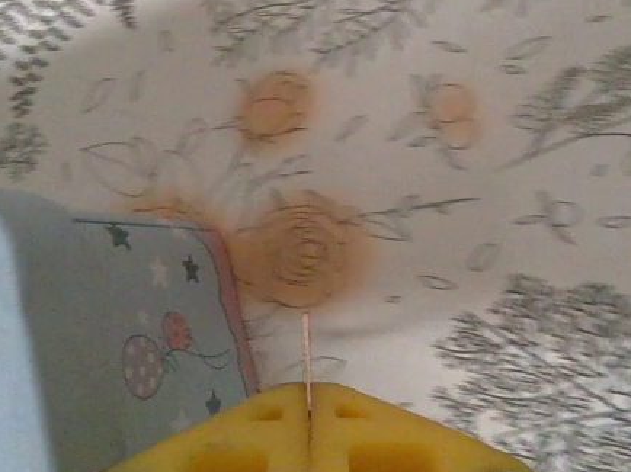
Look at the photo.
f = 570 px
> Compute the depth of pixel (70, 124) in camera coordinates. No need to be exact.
7 inches
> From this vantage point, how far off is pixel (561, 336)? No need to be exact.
5 inches
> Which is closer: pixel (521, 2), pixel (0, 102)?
pixel (521, 2)
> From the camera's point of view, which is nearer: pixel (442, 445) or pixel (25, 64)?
pixel (442, 445)
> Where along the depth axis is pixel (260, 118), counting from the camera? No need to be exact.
6 inches
